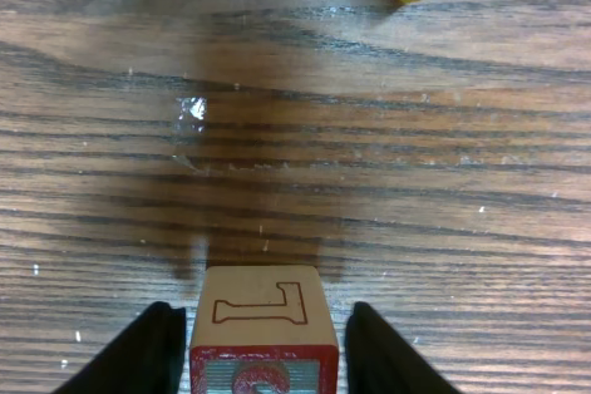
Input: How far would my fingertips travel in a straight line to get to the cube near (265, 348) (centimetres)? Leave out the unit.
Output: 1.9
